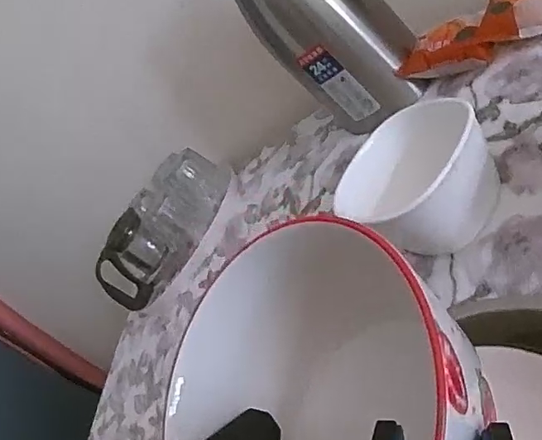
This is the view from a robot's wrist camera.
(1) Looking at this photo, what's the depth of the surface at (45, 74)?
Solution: 0.852 metres.
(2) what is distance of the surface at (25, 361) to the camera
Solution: 1.481 metres.
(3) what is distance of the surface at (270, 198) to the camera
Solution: 0.658 metres.
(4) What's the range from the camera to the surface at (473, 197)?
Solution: 0.309 metres.
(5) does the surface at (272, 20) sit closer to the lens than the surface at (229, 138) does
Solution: Yes.
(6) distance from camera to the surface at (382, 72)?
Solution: 0.502 metres.
